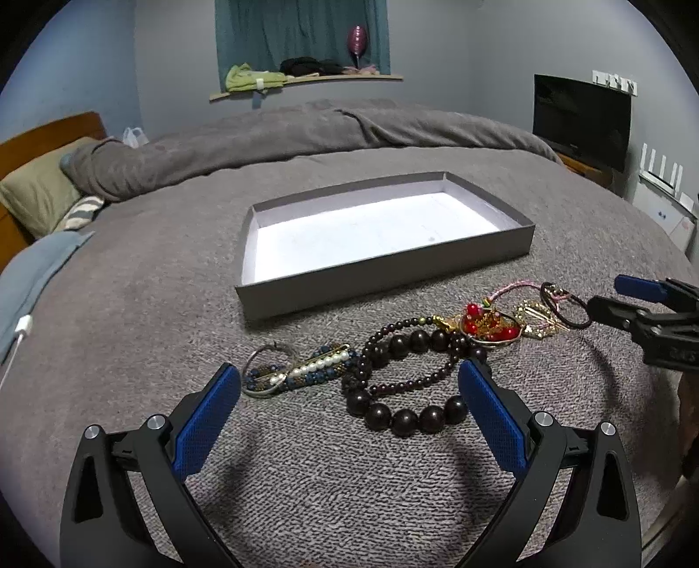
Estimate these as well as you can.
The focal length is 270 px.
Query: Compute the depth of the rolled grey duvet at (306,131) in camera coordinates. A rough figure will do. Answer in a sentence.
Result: Along the camera's viewing axis, the rolled grey duvet at (306,131) is 662 mm out.
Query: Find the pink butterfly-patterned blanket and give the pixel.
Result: I don't see any pink butterfly-patterned blanket in this image.
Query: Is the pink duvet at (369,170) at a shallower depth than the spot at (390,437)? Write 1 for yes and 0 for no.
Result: I can't tell, because I don't see any pink duvet.
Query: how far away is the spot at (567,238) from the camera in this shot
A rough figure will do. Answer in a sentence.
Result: The depth of the spot at (567,238) is 266 mm.
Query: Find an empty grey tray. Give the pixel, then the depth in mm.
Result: (371,285), 213 mm
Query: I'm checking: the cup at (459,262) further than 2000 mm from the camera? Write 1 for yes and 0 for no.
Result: The camera can't see the cup from here.
